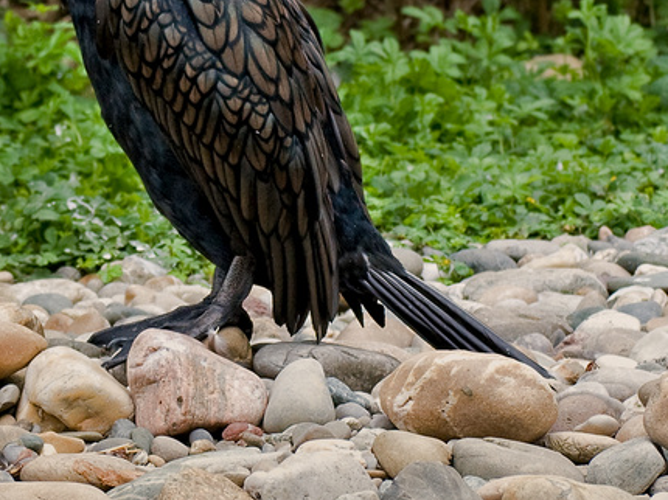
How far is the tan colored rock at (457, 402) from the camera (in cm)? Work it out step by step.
Edges: (378, 395), (555, 397)
Real size ≈ 29.1 cm
Size in the image = √((555 − 378)² + (397 − 395)²) = 177 px
Focal length ≈ 3730 px
Depth = focal length × real size ÷ size in the image = 3730 × 29.1 ÷ 177 = 613.2 cm
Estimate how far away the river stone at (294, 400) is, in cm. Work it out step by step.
Edges: (299, 358), (299, 423)
Real size ≈ 11.2 cm
Size in the image = 423 − 358 = 65 px
Depth = focal length × real size ÷ size in the image = 3730 × 11.2 ÷ 65 = 642.7 cm
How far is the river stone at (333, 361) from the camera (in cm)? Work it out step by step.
Edges: (254, 349), (393, 370)
Real size ≈ 26.2 cm
Size in the image = √((393 − 254)² + (370 − 349)²) = 141 px
Depth = focal length × real size ÷ size in the image = 3730 × 26.2 ÷ 141 = 693.1 cm
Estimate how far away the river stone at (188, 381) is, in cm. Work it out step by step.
Edges: (128, 382), (265, 382)
Real size ≈ 23.7 cm
Size in the image = 265 − 128 = 137 px
Depth = focal length × real size ÷ size in the image = 3730 × 23.7 ÷ 137 = 645.3 cm
